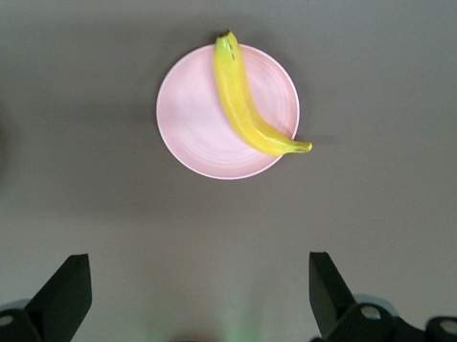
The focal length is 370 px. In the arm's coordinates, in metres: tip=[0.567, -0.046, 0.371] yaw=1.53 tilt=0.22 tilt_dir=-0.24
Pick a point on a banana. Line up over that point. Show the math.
Banana: at (244, 118)
Where the gripper would land: (224, 86)
Offset right in the image ≈ 0.027 m
Offset up in the image ≈ -0.044 m
Image right, in the arm's axes = (cos(yaw), sin(yaw)) = (cos(1.53), sin(1.53)) = (0.041, 0.999)
Image up, in the arm's axes = (-sin(yaw), cos(yaw)) = (-0.999, 0.041)
Move = offset right × image right + offset up × image up = 0.027 × (0.041, 0.999) + (-0.044) × (-0.999, 0.041) = (0.045, 0.025) m
Target = tip + move = (0.567, -0.046) + (0.045, 0.025) = (0.612, -0.021) m
Length of the move = √(0.045² + 0.025²) = 0.051 m
Already lined up (within 0.02 m)? 0.051 ≥ 0.02, so no
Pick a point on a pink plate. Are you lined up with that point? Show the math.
Pink plate: at (197, 133)
Where the gripper would land: (224, 86)
Offset right in the image ≈ -0.041 m
Offset up in the image ≈ -0.078 m
Image right, in the arm's axes = (cos(yaw), sin(yaw)) = (cos(1.53), sin(1.53)) = (0.041, 0.999)
Image up, in the arm's axes = (-sin(yaw), cos(yaw)) = (-0.999, 0.041)
Move = offset right × image right + offset up × image up = -0.041 × (0.041, 0.999) + (-0.078) × (-0.999, 0.041) = (0.076, -0.044) m
Target = tip + move = (0.567, -0.046) + (0.076, -0.044) = (0.643, -0.090) m
Length of the move = √(0.076² + (-0.044)²) = 0.088 m
Lined up (within 0.02 m)? 0.088 ≥ 0.02, so no
